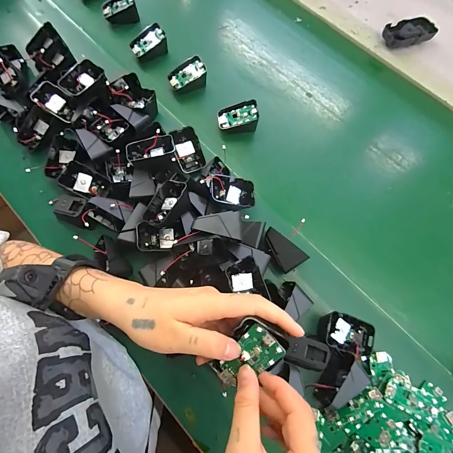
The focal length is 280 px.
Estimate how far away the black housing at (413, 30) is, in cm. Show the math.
Endpoints: (383, 38), (435, 26)
Physical span ≈ 10.9 cm
Span in the image = √((435 − 383)² + (38 − 26)²) = 53 px
Depth = focal length × physical span / span in the image = 280 × 10.9 / 53 = 57.6 cm
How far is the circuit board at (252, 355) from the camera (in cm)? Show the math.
Endpoints: (223, 386), (274, 336)
Physical span ≈ 6.0 cm
Span in the image = √((274 − 223)² + (386 − 336)²) = 71 px
Depth = focal length × physical span / span in the image = 280 × 6.0 / 71 = 23.7 cm
